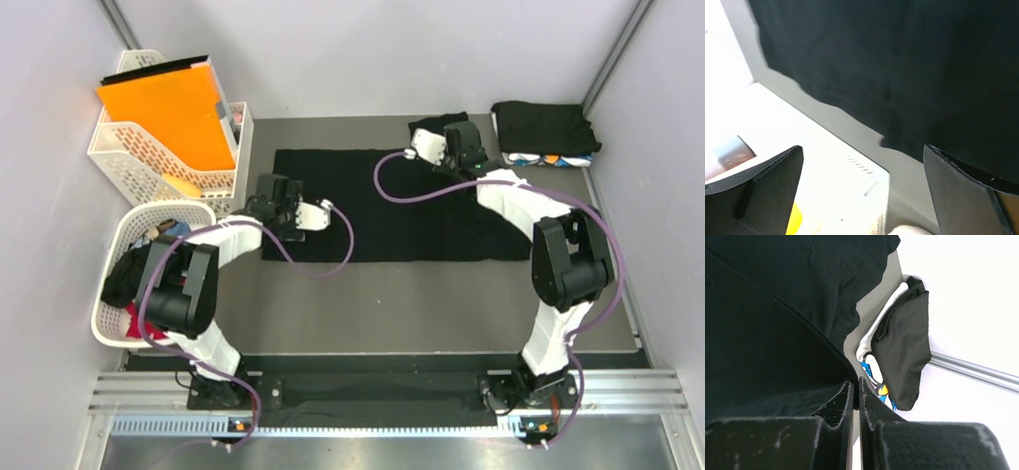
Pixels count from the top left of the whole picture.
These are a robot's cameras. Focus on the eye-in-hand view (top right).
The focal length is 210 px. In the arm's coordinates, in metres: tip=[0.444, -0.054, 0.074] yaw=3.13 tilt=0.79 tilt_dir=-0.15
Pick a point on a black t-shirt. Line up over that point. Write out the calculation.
Black t-shirt: at (900, 65)
Spot straight below the gripper: (902, 119)
Offset right in the image ≈ -0.009 m
Offset up in the image ≈ 0.045 m
Image right, in the arm's axes = (cos(yaw), sin(yaw)) = (cos(3.13), sin(3.13)) = (-1.000, 0.012)
Image up, in the arm's axes = (-sin(yaw), cos(yaw)) = (-0.012, -1.000)
Move = offset right × image right + offset up × image up = -0.009 × (-1.000, 0.012) + 0.045 × (-0.012, -1.000) = (0.008, -0.045) m
Goal = tip + move = (0.444, -0.054) + (0.008, -0.045) = (0.452, -0.099) m
Length of the move = √(0.008² + (-0.045)²) = 0.046 m
Lined up before the move (within 0.02 m)? 0.046 ≥ 0.02, so no
